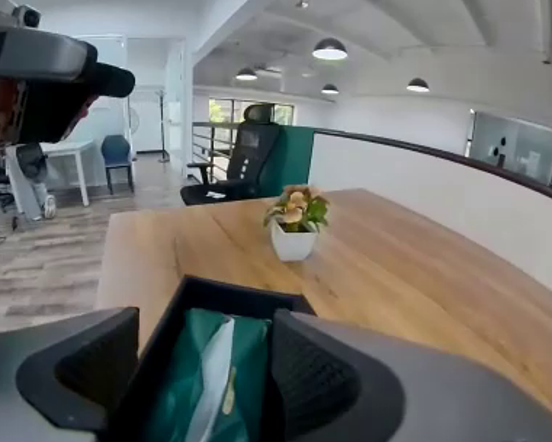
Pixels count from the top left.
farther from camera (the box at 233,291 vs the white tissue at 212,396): the box
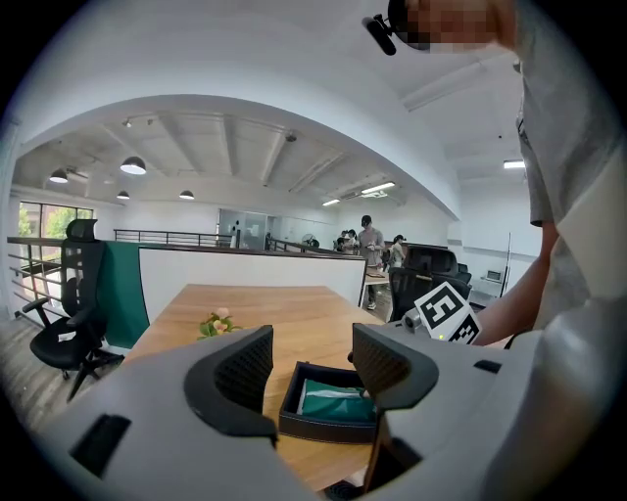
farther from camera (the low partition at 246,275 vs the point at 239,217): the point at 239,217
